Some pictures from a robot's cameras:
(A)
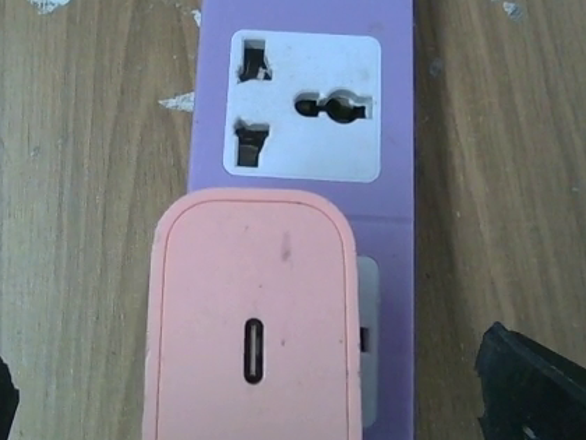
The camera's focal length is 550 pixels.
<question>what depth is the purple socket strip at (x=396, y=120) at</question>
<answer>0.121 m</answer>
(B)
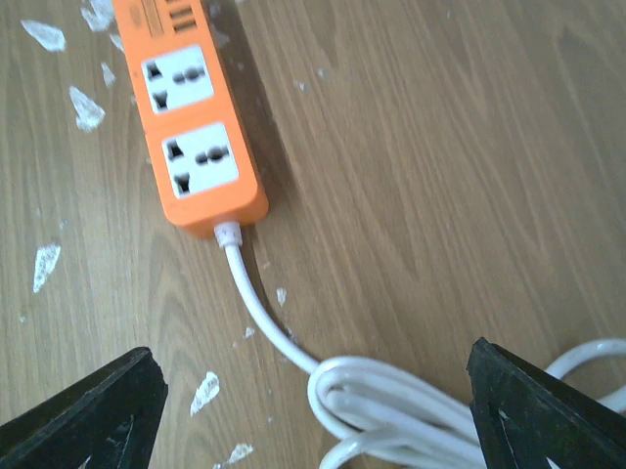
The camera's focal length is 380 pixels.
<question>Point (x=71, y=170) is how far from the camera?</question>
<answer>0.227 m</answer>
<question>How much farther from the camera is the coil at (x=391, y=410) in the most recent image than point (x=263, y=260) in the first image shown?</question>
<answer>0.101 m</answer>
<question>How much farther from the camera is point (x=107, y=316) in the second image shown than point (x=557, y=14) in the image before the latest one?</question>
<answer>0.046 m</answer>
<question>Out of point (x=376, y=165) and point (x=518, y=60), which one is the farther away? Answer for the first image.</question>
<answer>point (x=518, y=60)</answer>
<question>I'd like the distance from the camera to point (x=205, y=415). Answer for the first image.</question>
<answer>0.069 m</answer>
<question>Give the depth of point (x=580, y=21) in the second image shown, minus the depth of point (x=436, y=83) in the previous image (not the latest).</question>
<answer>0.086 m</answer>
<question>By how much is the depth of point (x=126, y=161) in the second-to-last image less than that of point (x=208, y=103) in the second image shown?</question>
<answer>0.055 m</answer>
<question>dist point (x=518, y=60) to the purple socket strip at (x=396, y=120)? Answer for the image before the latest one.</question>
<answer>0.060 m</answer>
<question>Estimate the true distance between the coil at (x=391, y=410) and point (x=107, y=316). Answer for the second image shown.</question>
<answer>0.156 m</answer>
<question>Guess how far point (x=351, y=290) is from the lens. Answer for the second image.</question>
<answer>0.206 m</answer>
